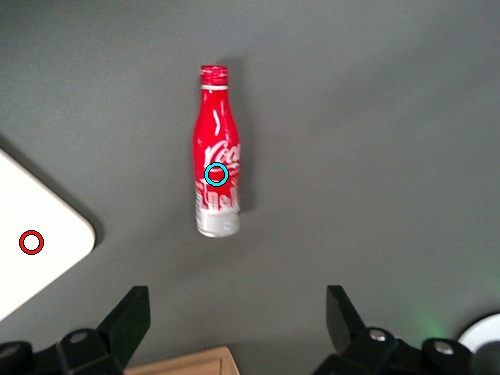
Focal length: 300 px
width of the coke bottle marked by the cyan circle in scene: 5.0 cm
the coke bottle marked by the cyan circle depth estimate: 31.7 cm
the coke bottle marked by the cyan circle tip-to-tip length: 18.5 cm
